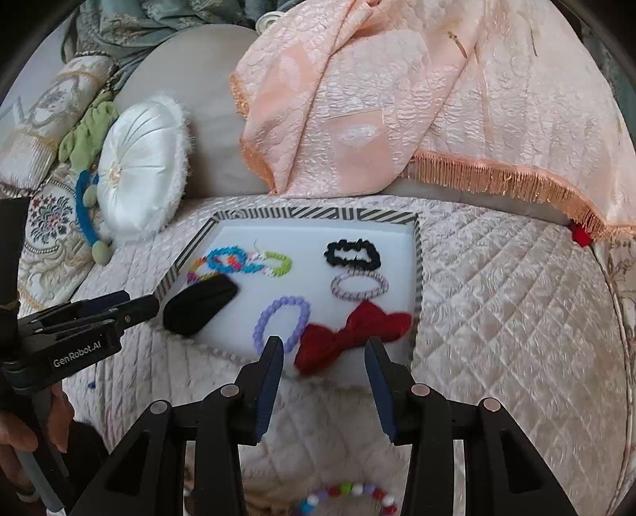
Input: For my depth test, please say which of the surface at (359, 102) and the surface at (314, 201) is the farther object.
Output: the surface at (314, 201)
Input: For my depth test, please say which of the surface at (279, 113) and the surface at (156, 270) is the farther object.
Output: the surface at (156, 270)
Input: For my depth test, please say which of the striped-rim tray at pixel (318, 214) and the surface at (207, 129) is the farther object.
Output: the surface at (207, 129)
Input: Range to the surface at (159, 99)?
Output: approx. 0.372 m
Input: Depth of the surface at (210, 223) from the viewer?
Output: approx. 0.382 m
